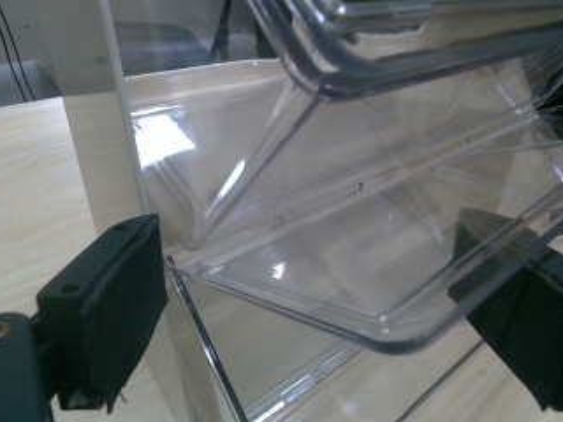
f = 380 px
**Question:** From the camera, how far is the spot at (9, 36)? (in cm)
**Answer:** Looks like 120.7 cm.

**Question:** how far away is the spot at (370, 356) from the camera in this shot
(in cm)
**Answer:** Roughly 24.2 cm.

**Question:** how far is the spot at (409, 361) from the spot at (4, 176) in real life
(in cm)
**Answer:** About 34.0 cm apart.

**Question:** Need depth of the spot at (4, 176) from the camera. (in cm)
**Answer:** 30.7 cm, roughly.

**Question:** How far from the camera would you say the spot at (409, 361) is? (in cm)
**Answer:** Estimated at 24.4 cm.

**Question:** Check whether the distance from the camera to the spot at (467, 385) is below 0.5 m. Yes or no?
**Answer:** yes

